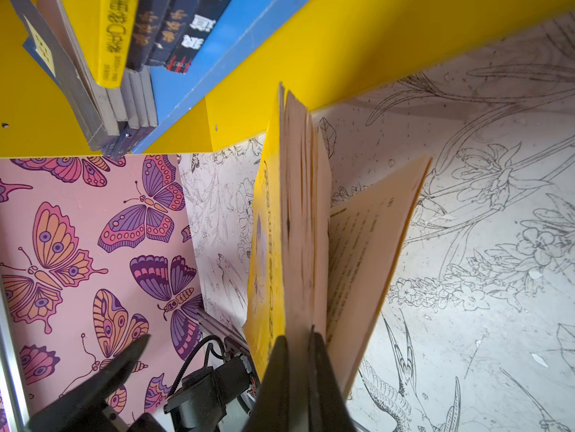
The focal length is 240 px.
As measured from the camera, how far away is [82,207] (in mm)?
619

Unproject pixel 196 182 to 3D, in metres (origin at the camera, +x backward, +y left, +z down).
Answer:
(-0.601, 0.220, -0.077)

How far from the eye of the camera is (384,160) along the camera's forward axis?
0.22 metres

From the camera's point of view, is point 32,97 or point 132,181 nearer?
point 32,97

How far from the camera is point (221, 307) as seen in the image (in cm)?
61.0

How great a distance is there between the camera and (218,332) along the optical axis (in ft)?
2.13

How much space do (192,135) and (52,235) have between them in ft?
1.42

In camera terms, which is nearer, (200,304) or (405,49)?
(405,49)

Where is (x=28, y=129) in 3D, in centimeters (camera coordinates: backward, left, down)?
(-32.3, 33.2, -10.4)

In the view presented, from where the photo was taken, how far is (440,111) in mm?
176

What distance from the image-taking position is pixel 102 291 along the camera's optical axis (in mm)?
638

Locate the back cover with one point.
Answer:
(368,243)

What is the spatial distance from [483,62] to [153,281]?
79.5cm

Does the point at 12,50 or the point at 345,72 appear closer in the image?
the point at 345,72

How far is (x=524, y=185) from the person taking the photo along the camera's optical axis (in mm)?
147

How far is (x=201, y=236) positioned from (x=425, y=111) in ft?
1.90

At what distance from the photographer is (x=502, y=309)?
0.553 ft

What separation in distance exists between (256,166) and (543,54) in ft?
1.06
